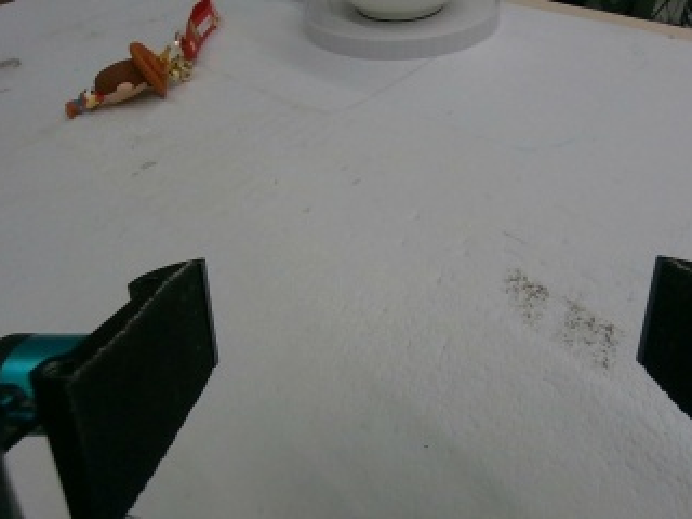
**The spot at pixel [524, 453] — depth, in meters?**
Looks like 0.145 m.

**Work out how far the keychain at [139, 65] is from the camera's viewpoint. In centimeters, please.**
I'd estimate 32.0 cm.

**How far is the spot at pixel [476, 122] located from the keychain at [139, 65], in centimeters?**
Roughly 22.5 cm in a straight line.

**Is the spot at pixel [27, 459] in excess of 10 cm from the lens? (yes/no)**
yes

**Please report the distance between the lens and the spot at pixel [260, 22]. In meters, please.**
0.430 m from the camera.

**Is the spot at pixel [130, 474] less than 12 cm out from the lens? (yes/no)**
yes

